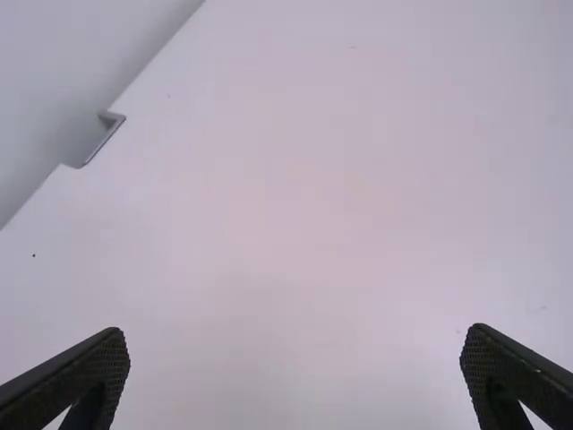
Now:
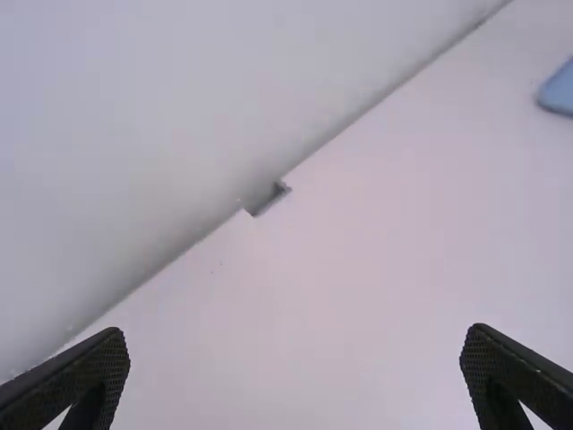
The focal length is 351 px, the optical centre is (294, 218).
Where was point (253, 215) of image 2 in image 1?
[77, 168]
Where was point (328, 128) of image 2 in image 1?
[157, 27]
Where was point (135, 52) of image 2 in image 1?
out of view
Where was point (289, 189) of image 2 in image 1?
[123, 118]
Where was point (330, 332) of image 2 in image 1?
[220, 283]
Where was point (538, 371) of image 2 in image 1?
on the gripper
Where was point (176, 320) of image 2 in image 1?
out of view
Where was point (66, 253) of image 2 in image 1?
out of view
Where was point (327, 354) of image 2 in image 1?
[221, 315]
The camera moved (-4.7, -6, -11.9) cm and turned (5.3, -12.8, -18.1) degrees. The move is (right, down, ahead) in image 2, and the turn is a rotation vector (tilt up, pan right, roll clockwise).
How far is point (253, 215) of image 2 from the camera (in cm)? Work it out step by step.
Same point in image 1: (77, 168)
Lens distortion: small
With the camera's turn undone = (77, 168) rotated by (-5.3, 12.8, 18.1) degrees = (193, 157)
Disparity in x = 193 − 253 = -60 px
Pixels from centre = 193 − 294 = -101 px
Depth = (focal length × move right − pixels from centre × move ahead) ÷ disparity = (351 × (-4.7) − (-101) × (-11.9)) ÷ (-60) = (-1649.7 − 1201.9) ÷ (-60) = -2851.6 ÷ (-60) = 47.5 cm
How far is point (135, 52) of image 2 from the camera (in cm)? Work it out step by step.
Same point in image 1: out of view, so can't triangulate
Estimated depth ≈ 31.8 cm
